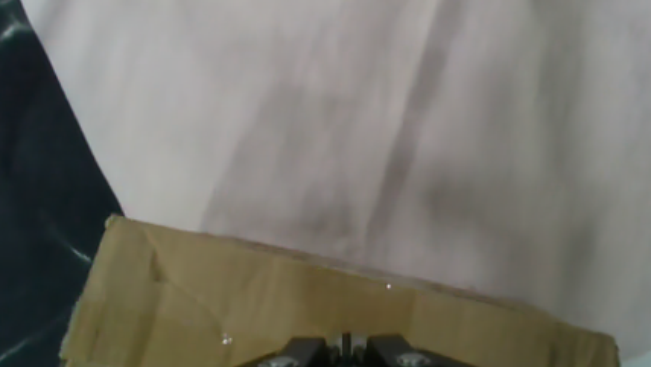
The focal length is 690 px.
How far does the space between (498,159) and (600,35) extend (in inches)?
3.88

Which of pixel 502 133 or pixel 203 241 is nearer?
pixel 203 241

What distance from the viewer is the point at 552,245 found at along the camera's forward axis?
40.2 centimetres

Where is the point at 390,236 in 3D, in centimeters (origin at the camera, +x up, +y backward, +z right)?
(-3.2, -40.8, 3.8)

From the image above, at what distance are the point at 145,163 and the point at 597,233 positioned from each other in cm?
27.2

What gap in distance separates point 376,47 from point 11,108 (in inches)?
8.80

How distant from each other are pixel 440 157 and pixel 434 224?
40mm

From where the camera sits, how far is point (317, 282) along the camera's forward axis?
0.26 m

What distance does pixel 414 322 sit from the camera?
0.844 feet

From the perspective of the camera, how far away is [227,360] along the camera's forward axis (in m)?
0.25

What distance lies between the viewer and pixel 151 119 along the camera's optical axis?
42.0 centimetres

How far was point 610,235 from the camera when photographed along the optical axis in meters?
0.40

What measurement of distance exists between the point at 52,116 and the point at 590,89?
32.5cm

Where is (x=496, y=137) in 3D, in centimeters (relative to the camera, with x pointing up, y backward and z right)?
(2.7, -40.8, 10.3)

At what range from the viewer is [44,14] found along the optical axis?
1.407 feet

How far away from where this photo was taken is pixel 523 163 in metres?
0.41

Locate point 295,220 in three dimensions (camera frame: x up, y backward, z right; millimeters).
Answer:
(-22, -411, -18)

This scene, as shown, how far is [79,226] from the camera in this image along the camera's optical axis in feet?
1.37

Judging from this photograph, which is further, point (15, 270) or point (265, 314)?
point (15, 270)

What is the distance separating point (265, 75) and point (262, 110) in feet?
0.07

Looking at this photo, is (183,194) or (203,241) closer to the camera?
(203,241)
